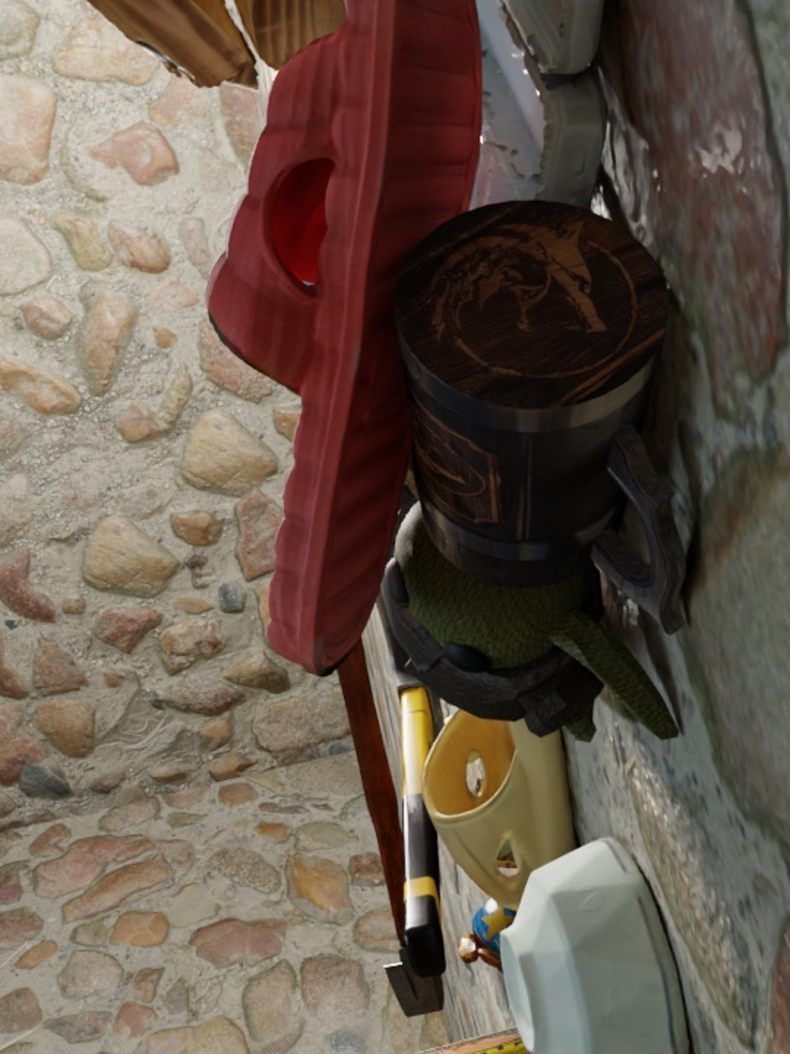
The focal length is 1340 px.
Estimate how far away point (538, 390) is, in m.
0.390
